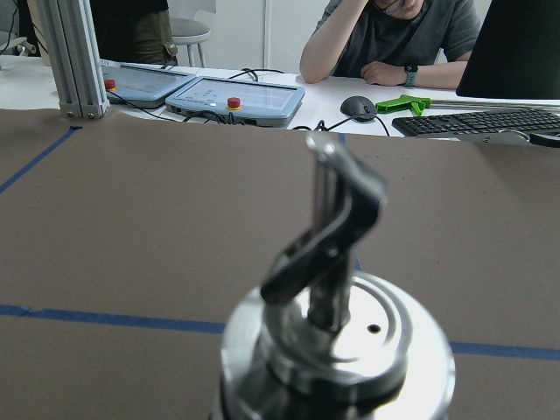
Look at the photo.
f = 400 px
[request] If I'm looking through this camera, how far away is the point at (5, 378)?
1. 7 centimetres
2. 4 centimetres
3. 27 centimetres
4. 14 centimetres
[reply] 3. 27 centimetres
[request] What's the z-distance of the point at (445, 44) from the camera?
1. 123 centimetres
2. 407 centimetres
3. 224 centimetres
[reply] 1. 123 centimetres
[request] Calculate the distance from the point at (203, 91) to the point at (80, 334).
1. 56 centimetres
2. 157 centimetres
3. 111 centimetres
4. 79 centimetres
[reply] 4. 79 centimetres
[request] how far away is the point at (528, 55) from the camera in this shot
1. 67 centimetres
2. 140 centimetres
3. 609 centimetres
4. 292 centimetres
[reply] 1. 67 centimetres
